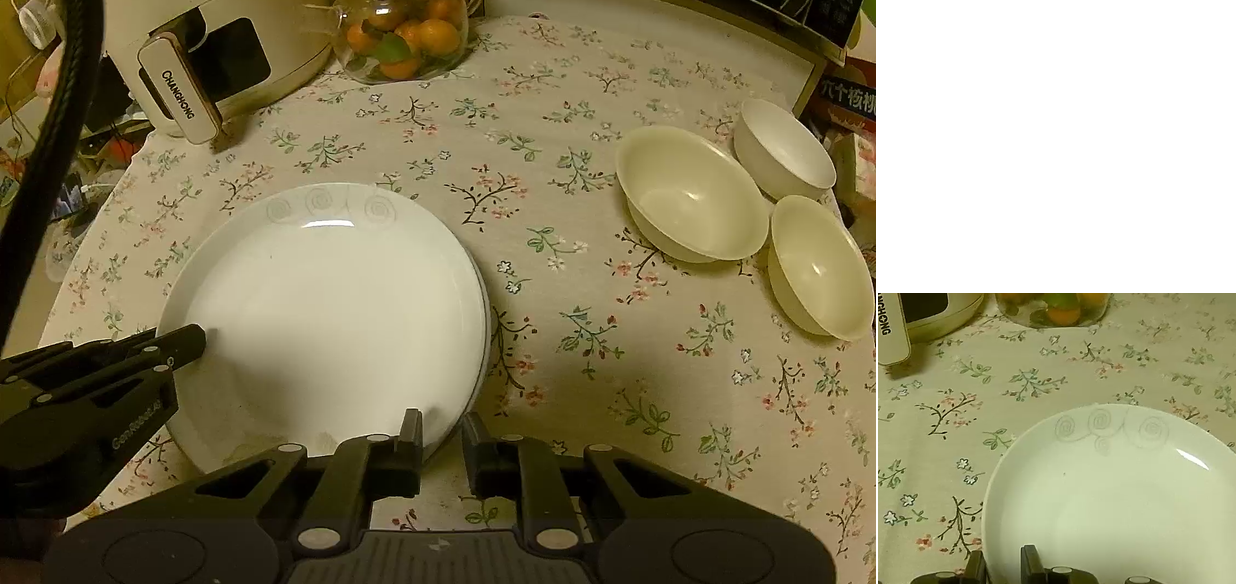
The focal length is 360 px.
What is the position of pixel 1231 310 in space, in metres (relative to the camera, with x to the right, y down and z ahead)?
(0.299, -0.219, 0.522)

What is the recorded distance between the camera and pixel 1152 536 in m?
0.204

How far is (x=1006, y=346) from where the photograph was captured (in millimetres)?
355

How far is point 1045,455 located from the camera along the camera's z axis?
0.214 meters

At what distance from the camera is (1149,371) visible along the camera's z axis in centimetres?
35.2

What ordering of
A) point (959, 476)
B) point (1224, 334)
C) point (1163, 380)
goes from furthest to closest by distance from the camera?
point (1224, 334), point (1163, 380), point (959, 476)

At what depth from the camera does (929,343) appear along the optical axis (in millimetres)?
342

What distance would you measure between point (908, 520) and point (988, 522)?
83 millimetres

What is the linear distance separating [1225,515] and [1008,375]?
0.722ft

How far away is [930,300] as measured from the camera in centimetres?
32.3

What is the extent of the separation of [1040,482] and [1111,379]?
16.4 centimetres

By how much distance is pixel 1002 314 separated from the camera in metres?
0.407

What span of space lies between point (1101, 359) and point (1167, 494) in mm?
178

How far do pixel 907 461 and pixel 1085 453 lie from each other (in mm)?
132

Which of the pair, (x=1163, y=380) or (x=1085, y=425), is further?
(x=1163, y=380)

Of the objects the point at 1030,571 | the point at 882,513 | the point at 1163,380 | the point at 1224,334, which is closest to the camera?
the point at 1030,571

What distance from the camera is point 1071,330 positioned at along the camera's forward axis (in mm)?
385

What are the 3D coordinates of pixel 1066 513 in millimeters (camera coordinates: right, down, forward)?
(6, 44, 205)

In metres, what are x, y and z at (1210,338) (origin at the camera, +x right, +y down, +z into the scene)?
(0.209, -0.136, 0.434)

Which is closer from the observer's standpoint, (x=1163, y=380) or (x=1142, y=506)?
(x=1142, y=506)

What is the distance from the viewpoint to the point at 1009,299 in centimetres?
38.3

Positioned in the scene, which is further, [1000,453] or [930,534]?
[1000,453]

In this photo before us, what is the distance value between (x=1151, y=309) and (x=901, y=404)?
35.3 cm
